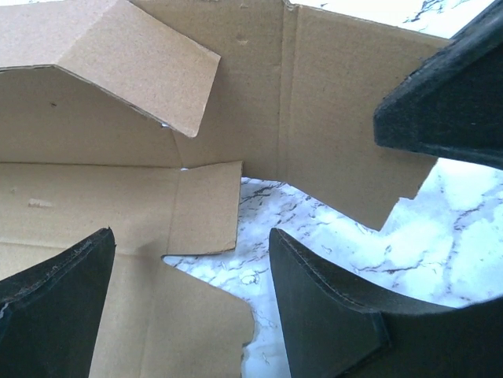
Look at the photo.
gripper pushed 2.2 cm where it points... still short of the box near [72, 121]?
Yes.
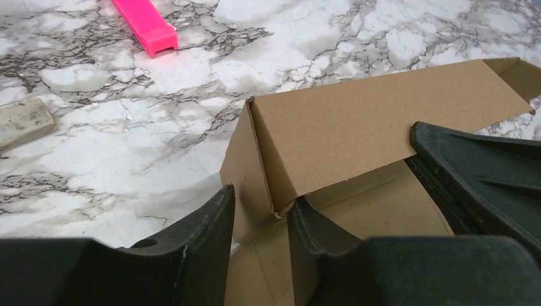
gripper pushed 2 cm where it points... still short of the small beige block?
Yes.
